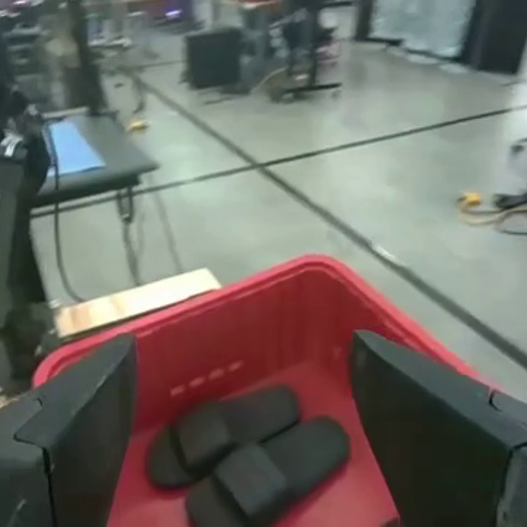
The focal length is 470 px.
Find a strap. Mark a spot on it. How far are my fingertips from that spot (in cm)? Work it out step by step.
Where the fingertips would meet: pixel (248, 345), depth: about 10.9 cm
Strap: pixel (249, 477), depth: about 59.5 cm
Ahead = object depth - fingertip depth = 59.5 - 10.9 = 48.6 cm
Right of the fingertips: about 4.9 cm
Down from the fingertips: about 25.0 cm
Distance = sqrt(ahead^2 + right^2 + down^2) = sqrt(48.6^2 + 4.9^2 + 25.0^2) = 54.9 cm
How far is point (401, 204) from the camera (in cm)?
315.6
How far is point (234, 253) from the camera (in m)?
2.755
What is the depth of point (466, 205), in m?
3.097
